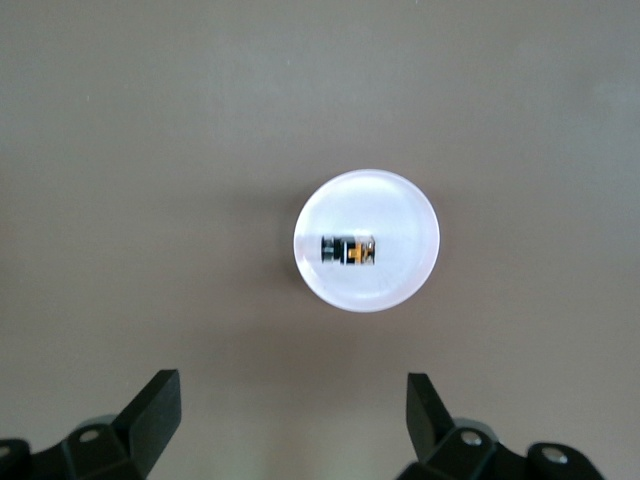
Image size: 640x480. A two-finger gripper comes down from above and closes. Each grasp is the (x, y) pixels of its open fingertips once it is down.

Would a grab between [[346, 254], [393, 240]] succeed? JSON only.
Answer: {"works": false, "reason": "finger_hits_object"}

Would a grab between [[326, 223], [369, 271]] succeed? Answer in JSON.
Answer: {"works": true}

